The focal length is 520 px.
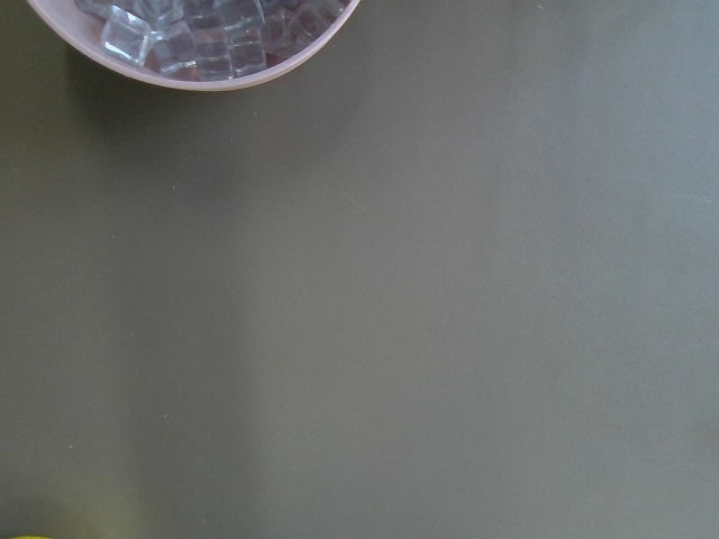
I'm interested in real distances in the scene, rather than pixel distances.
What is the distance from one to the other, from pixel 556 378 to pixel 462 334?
0.082 meters

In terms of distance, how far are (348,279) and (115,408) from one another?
0.192 metres

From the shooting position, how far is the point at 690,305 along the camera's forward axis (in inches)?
15.59

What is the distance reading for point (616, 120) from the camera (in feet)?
1.235

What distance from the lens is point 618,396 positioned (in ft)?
1.312

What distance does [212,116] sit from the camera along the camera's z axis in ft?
1.171

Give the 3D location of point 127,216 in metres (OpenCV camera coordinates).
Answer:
(-0.162, -0.036, 0.360)

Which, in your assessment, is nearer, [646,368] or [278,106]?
[278,106]

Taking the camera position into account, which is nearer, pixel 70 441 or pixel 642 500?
pixel 70 441

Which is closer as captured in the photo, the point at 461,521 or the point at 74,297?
the point at 74,297

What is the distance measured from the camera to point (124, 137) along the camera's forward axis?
35.4 centimetres

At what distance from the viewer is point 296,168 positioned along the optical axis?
364mm

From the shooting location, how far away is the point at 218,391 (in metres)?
0.378

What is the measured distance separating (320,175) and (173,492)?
0.257 m

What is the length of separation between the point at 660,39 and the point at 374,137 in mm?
218

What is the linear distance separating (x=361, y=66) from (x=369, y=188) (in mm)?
83

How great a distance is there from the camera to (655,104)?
14.86 inches

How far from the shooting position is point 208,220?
364 mm

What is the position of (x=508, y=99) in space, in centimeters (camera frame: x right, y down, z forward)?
(10.5, -12.0, 36.9)

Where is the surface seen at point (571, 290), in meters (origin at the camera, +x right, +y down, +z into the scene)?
(0.157, 0.017, 0.388)

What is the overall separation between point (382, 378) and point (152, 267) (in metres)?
0.184
